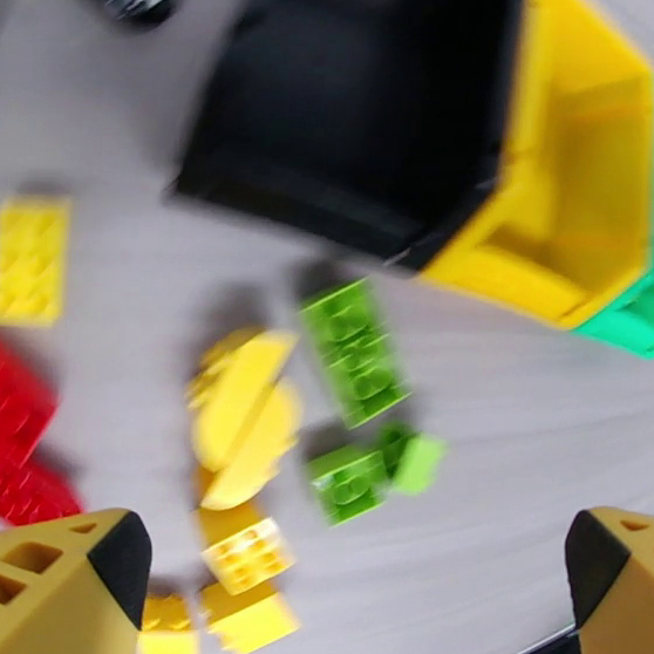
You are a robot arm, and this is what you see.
If a printed copy of the photo were rotated by 180 degrees twice, where would the yellow bin near (556, 244) be, right or left?
Answer: right
If I slice the image with a vertical cut through the gripper, which piece, left or right, would contain the yellow brick near (28, 239)?
Answer: left
